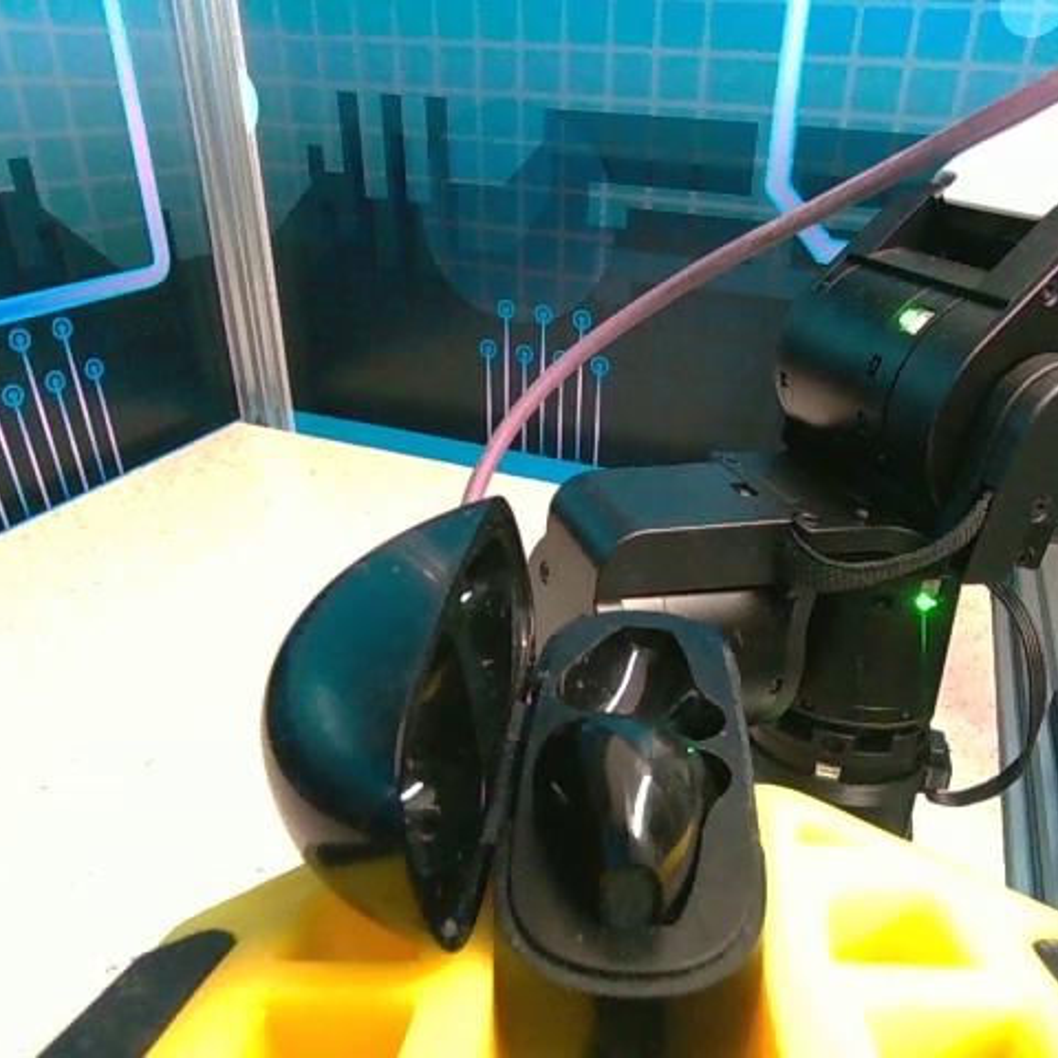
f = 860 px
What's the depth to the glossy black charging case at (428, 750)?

0.061 metres

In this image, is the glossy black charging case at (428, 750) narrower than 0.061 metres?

Yes

